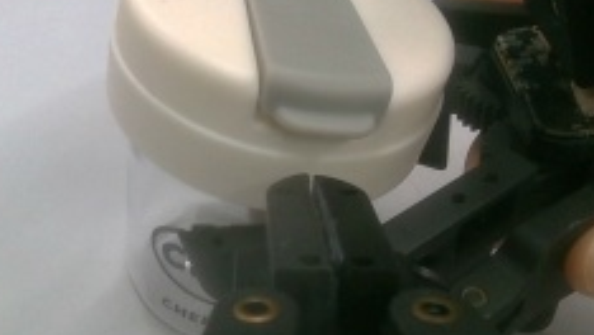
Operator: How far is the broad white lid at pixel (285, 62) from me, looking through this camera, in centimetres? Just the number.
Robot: 10.5
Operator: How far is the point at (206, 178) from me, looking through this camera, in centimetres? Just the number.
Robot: 9.5
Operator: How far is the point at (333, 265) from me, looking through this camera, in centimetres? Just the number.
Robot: 8.0
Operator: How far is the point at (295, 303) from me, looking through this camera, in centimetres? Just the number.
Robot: 7.3
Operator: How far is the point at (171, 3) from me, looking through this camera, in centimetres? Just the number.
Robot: 11.4
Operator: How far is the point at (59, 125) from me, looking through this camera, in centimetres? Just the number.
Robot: 24.3
